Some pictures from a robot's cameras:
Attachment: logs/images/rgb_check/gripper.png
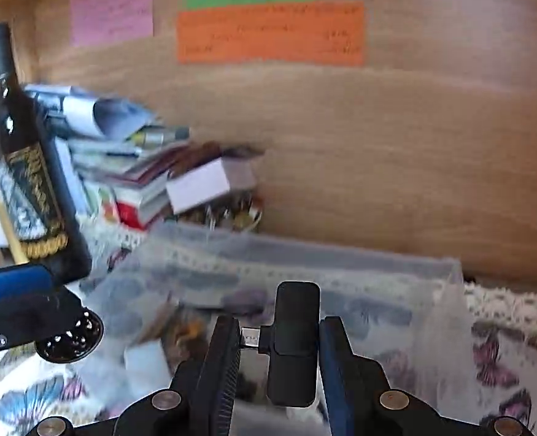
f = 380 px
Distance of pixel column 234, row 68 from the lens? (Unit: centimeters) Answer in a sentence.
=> That's 38.2 cm.
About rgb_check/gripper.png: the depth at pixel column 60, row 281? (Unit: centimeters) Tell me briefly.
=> Close to 37.0 cm.
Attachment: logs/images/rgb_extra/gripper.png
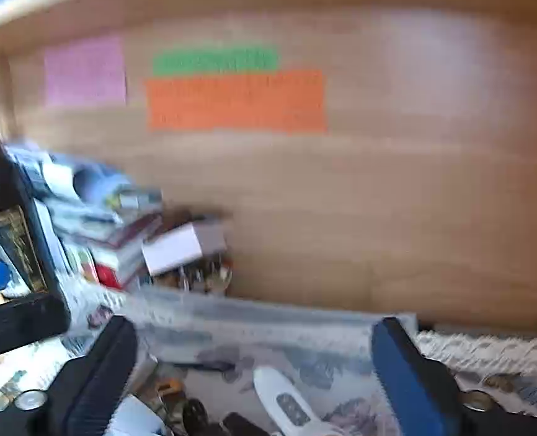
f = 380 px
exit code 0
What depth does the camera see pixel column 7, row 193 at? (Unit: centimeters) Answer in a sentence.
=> I'd say 31.3 cm.
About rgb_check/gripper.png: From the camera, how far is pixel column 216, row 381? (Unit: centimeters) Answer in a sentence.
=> It's 8.2 cm away.
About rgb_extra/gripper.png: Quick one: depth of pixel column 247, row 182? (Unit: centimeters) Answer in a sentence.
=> I'd say 42.7 cm.
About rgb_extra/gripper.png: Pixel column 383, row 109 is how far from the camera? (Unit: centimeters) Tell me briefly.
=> Close to 35.4 cm.
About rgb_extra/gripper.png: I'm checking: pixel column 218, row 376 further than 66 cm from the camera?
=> nope
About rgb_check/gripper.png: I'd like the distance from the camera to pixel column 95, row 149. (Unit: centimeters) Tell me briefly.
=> Estimated at 36.5 cm.
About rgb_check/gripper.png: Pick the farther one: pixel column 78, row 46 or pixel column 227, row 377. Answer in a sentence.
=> It's pixel column 78, row 46.
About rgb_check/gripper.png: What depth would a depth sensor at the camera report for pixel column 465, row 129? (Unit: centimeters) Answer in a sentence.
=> Its depth is about 32.1 cm.
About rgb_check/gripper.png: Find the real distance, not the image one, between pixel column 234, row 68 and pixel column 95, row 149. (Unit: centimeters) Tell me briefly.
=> Just about 17.0 cm.
